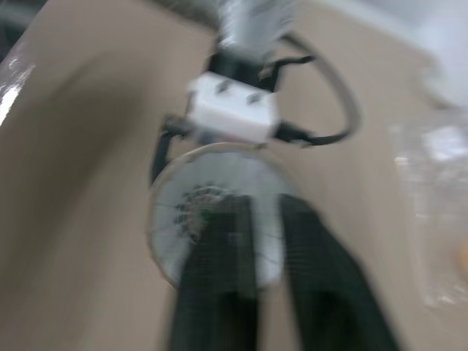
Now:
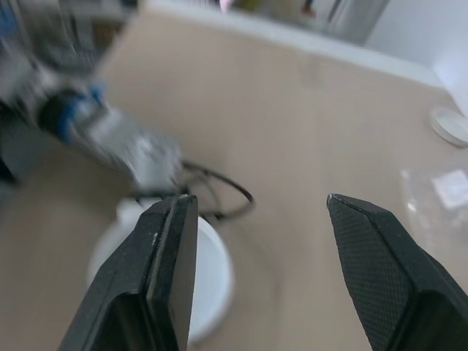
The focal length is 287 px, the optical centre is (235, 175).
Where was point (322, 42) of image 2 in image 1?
out of view
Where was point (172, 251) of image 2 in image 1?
on the gripper
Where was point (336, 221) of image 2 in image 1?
on the gripper
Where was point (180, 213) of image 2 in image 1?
on the gripper
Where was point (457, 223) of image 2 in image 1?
[443, 178]
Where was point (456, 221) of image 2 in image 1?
[442, 176]
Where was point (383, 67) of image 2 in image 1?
[375, 18]
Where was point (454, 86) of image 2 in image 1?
[438, 47]
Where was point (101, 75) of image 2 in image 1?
out of view
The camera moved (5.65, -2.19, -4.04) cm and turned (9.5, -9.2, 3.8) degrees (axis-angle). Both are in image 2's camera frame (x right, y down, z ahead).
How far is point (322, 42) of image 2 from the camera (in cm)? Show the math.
Same point in image 1: out of view, so can't triangulate
Depth ~ 78.8 cm
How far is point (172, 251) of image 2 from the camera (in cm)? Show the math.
Same point in image 1: it moves with the camera, so can't triangulate
Depth ~ 6.5 cm
